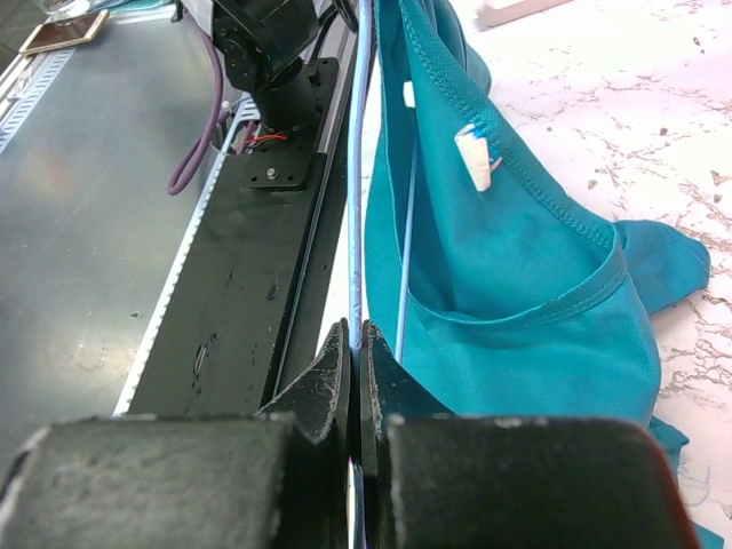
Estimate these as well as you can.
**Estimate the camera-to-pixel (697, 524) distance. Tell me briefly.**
From the lens, pixel (697, 524) is about 250mm away.

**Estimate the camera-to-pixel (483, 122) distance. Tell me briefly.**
From the lens, pixel (483, 122) is about 196mm away.

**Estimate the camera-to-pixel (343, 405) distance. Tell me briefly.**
From the lens, pixel (343, 405) is about 86mm away.

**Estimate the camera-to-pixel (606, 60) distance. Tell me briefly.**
From the lens, pixel (606, 60) is about 448mm away.

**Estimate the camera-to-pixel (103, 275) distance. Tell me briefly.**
From the lens, pixel (103, 275) is about 444mm away.

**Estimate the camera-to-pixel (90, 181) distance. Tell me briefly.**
From the lens, pixel (90, 181) is about 524mm away.

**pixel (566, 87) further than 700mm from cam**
nope

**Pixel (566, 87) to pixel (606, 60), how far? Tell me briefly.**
Straight-line distance, pixel (566, 87) to pixel (606, 60): 55mm.

